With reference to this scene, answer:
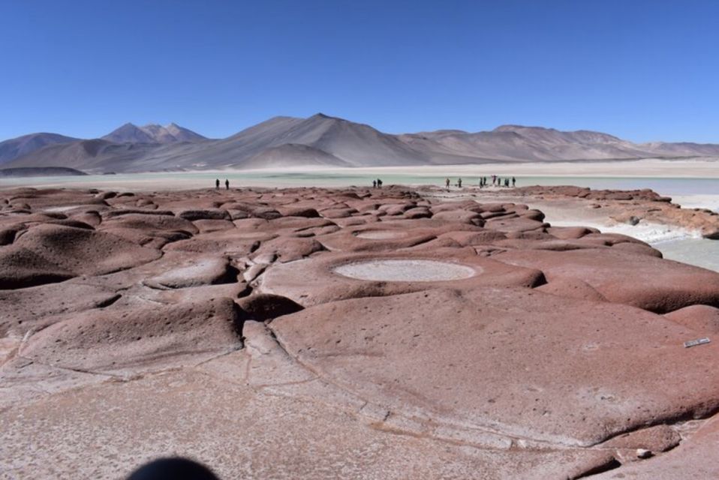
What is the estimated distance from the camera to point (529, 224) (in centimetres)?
1229

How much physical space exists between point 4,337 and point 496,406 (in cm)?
377

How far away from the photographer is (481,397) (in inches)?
142

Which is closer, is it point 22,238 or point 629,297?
point 629,297

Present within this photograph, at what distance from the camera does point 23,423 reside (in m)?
3.44

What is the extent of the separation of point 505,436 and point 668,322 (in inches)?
81.1

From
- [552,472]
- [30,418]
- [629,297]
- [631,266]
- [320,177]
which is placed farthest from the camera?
[320,177]

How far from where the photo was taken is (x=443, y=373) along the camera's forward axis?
3.95 metres

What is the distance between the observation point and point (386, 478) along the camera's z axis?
9.52 ft

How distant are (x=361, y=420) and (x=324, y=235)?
20.0 feet

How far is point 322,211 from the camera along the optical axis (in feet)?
48.0

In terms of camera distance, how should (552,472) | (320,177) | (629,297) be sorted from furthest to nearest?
(320,177) → (629,297) → (552,472)

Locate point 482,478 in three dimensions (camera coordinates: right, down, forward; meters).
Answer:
(0.57, 1.10, 2.90)

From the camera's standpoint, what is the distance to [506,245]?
8.49 metres

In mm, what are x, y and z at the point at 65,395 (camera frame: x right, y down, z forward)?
(-1775, 941, 3801)

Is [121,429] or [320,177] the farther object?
[320,177]

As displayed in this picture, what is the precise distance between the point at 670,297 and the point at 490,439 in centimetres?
299

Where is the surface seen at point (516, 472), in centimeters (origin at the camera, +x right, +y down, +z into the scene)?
(73, 109, 293)

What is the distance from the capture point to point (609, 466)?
9.56ft

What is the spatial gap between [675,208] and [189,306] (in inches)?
664

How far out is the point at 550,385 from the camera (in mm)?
3709

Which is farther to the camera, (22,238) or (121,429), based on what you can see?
(22,238)

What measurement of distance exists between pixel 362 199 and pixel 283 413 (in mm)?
17773
